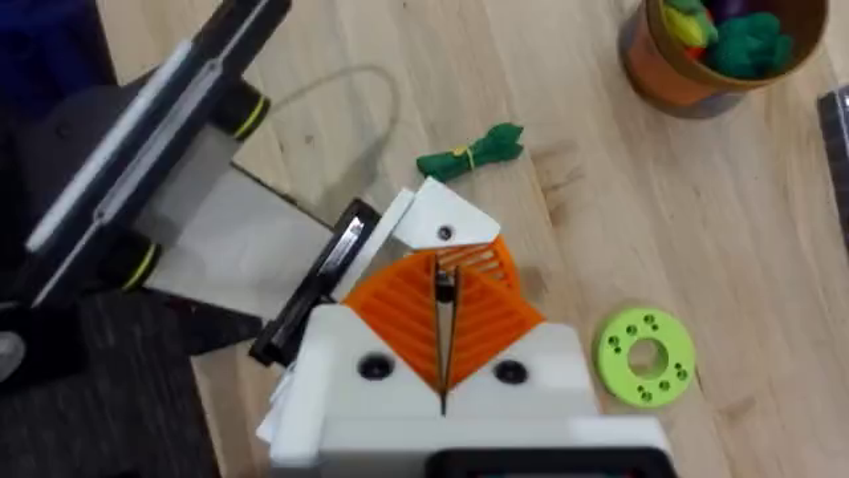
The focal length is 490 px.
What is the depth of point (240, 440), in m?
0.445
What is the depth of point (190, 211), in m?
0.181
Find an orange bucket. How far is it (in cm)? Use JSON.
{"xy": [677, 84], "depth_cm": 41.7}
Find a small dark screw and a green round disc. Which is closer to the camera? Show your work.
Small dark screw: pixel (511, 372), depth: about 13.4 cm
Green round disc: pixel (646, 387), depth: about 44.0 cm
Compare the depths: 13.4 < 44.0
Closer: small dark screw
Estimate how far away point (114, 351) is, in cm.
129.5
